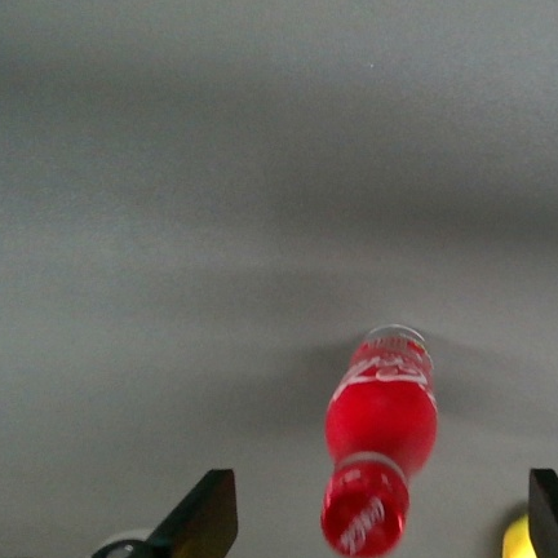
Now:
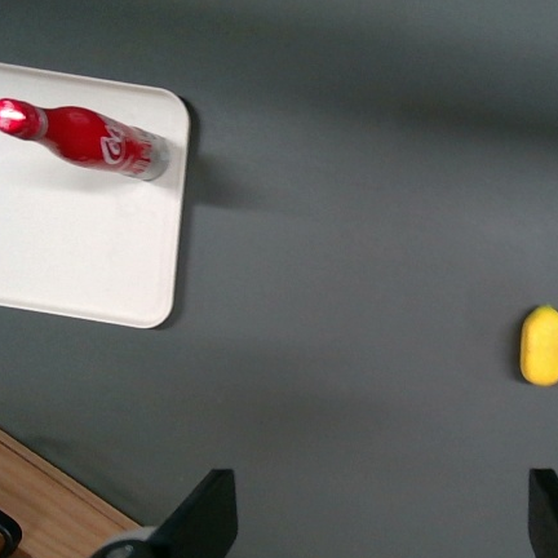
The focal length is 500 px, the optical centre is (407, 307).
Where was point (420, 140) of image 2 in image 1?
[311, 250]
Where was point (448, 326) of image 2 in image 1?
hidden
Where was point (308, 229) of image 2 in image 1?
[145, 398]
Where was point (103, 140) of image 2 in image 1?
out of view
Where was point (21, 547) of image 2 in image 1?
out of view
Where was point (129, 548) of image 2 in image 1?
on the gripper
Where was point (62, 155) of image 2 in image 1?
out of view
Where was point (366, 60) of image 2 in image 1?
[209, 123]
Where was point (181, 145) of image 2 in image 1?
out of view
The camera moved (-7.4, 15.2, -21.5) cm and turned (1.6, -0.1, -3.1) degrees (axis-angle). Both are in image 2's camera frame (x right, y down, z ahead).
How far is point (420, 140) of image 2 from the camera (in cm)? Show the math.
Match in image 1: (311, 250)
Lens distortion: small
With the camera's turn undone = (311, 250) rotated by (-1.6, 0.1, 3.1) degrees = (315, 259)
Parallax in y = 259 - 140 = 119 px
Pixels from centre = 259 - 307 = -48 px
Depth = (focal length · move down - pixels from centre · move ahead) / parallax = (500 · 15.2 - (-48) · (-21.5)) / 119 = (7600 - 1032) / 119 = 6568 / 119 = 55.2 cm
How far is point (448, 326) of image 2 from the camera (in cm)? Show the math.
Match in image 1: hidden, so can't triangulate
Estimated depth ≈ 57.1 cm
